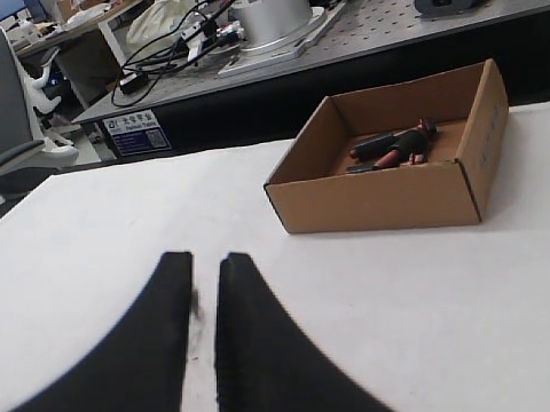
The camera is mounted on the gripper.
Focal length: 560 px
Planning a pinch grasp on the box near (441, 192): how wide is it? Measure in cm. Return JSON. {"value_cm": 18.1}
Give me the range from the camera to the white cloth near (444, 318). Measure in cm. Return JSON. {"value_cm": 31.8}
Estimate the camera's range to the box near (441, 192). Measure in cm. Return JSON. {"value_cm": 37.0}
